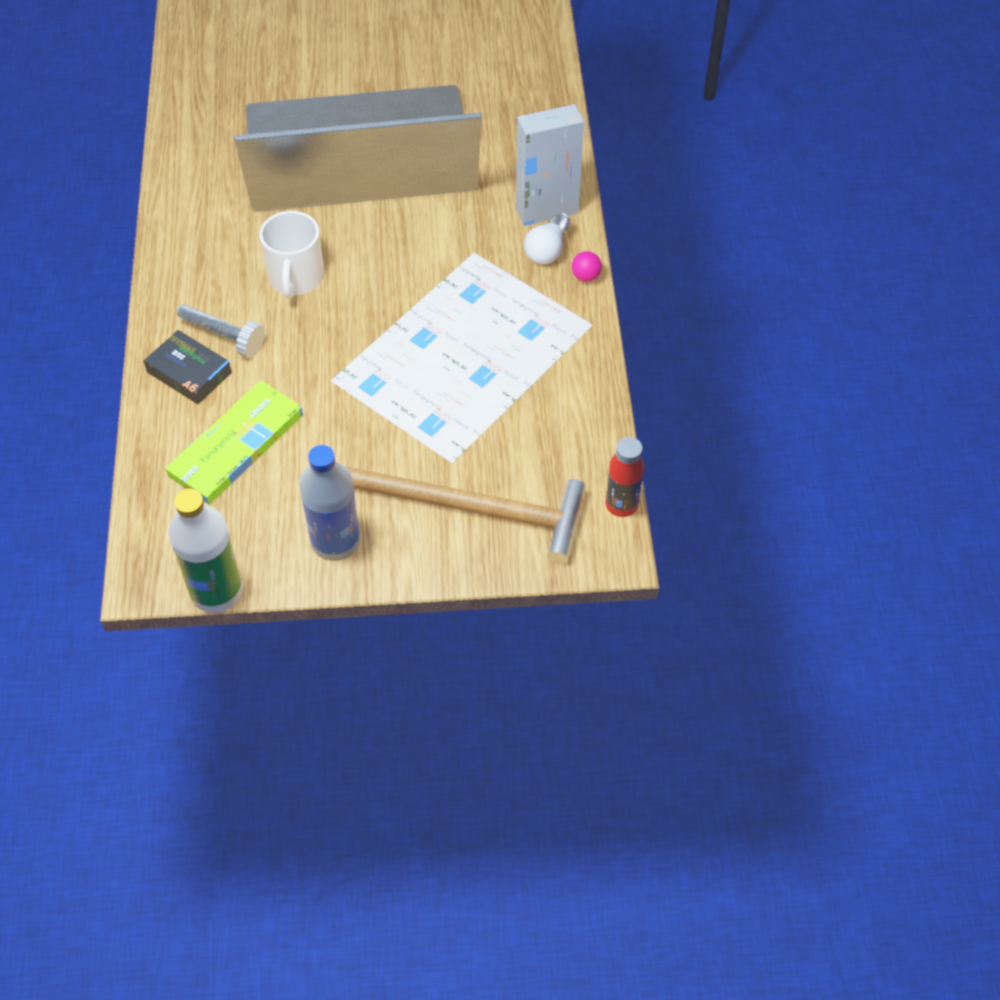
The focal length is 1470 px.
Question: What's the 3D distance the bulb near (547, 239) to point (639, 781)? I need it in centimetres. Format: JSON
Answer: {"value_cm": 98}

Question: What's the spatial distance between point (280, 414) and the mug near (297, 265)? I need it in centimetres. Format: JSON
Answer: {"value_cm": 23}

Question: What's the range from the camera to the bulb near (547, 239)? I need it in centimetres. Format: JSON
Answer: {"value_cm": 203}

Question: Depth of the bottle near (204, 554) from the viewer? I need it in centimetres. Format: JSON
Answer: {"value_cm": 165}

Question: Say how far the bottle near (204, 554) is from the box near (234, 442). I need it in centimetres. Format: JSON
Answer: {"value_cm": 26}

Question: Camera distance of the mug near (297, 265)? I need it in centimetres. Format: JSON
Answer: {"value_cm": 199}

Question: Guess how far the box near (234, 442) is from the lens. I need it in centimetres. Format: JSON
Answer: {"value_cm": 187}

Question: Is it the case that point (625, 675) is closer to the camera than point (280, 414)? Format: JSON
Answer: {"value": false}

